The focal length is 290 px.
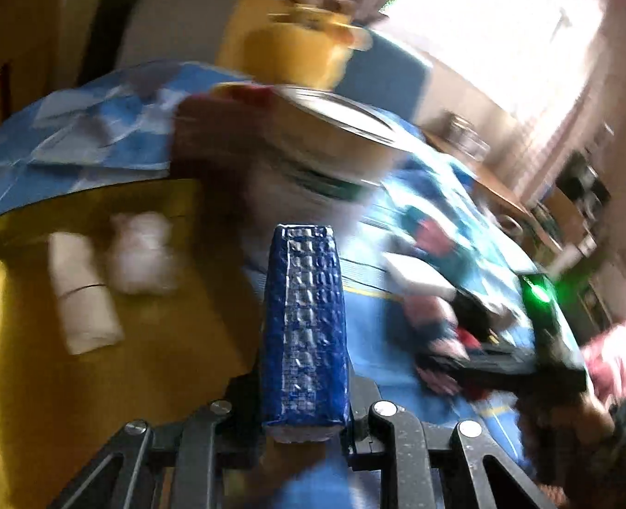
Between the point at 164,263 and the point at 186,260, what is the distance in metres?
0.040

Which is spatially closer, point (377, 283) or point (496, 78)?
point (377, 283)

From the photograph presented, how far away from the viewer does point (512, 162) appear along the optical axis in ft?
4.427

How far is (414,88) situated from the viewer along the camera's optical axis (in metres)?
0.913

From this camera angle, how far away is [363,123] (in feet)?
0.781

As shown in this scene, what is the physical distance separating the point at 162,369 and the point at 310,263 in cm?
16.1

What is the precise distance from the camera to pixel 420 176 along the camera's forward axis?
0.624 meters

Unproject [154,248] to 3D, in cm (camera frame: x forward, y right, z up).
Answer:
(21.0, -13.2, 0.7)

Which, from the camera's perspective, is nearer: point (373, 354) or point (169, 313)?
point (169, 313)

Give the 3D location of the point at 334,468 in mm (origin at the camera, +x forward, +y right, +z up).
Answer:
(167, 18, -158)

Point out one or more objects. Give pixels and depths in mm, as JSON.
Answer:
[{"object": "white wad", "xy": [142, 258], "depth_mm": 198}, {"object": "rolled white cloth", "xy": [82, 298], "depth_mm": 160}, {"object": "blue-wrapped pack", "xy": [303, 325], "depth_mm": 84}]

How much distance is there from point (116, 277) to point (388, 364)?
264mm

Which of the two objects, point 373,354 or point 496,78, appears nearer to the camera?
point 373,354

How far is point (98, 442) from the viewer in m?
0.120

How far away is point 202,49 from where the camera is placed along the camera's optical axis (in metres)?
0.691

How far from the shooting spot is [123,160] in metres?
0.336

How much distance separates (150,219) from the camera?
0.733 feet

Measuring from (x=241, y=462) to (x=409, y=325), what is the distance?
0.938 feet
